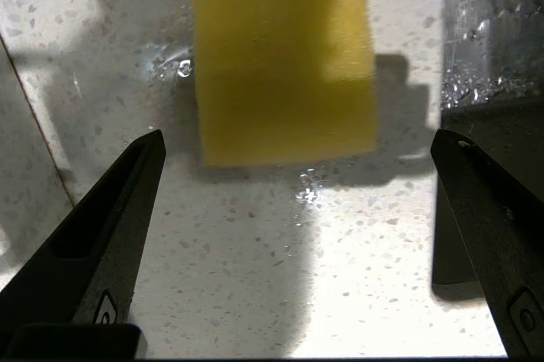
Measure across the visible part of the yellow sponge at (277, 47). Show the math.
Real span: about 5.8 cm
Edge pixels: (195, 55), (369, 39)
Span in the image = sqrt((369 - 195)^2 + (55 - 39)^2) = 175 px
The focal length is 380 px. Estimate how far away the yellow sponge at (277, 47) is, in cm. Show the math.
Depth = focal length * real span / span in the image = 380 * 5.8 / 175 = 12.6 cm
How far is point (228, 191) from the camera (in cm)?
16.1
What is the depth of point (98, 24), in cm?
13.0
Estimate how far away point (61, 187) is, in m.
0.153
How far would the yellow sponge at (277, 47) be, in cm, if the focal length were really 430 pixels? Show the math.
Depth = focal length * real span / span in the image = 430 * 5.8 / 175 = 14.3 cm
